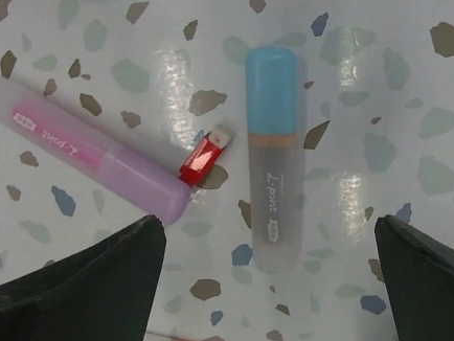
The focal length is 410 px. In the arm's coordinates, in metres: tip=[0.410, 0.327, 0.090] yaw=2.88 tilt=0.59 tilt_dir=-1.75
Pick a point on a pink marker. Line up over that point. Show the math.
Pink marker: at (24, 111)
Going straight down, the gripper lands at: (277, 169)
Offset right in the picture ≈ -0.126 m
Offset up in the picture ≈ 0.030 m
Picture right, in the arm's axes = (cos(yaw), sin(yaw)) = (cos(2.88), sin(2.88)) = (-0.966, 0.259)
Picture up, in the arm's axes = (-sin(yaw), cos(yaw)) = (-0.259, -0.966)
Move = offset right · picture right + offset up · picture up = -0.126 · (-0.966, 0.259) + 0.030 · (-0.259, -0.966) = (0.114, -0.062) m
New position = tip + move = (0.410, 0.327) + (0.114, -0.062) = (0.524, 0.265) m
Length of the move = √(0.114² + (-0.062)²) = 0.130 m
Lined up already (within 0.02 m)? 0.130 ≥ 0.02, so no
